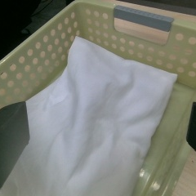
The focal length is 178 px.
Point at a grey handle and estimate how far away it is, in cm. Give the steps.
Position in the image: (143, 17)
Endpoints: (113, 10), (170, 25)
Size in the image = √((170 - 113)² + (25 - 10)²) = 59 px
True size ≈ 7.8 cm
Depth = focal length × true size / size in the image = 178 × 7.8 / 59 = 23.5 cm
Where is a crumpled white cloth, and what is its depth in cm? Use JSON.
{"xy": [94, 130], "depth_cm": 18.0}
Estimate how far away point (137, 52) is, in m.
0.26
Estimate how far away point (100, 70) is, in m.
0.22
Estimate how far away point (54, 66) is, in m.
0.28
